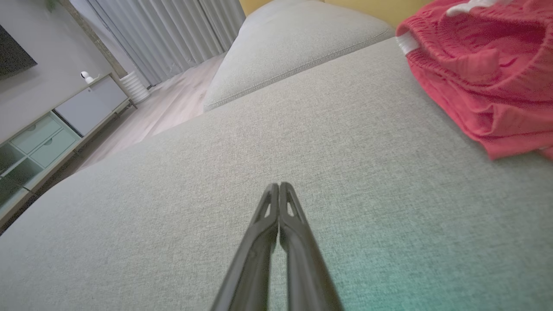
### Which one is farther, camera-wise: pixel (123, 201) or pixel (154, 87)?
pixel (154, 87)

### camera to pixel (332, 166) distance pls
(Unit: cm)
17.0 cm

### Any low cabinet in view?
yes

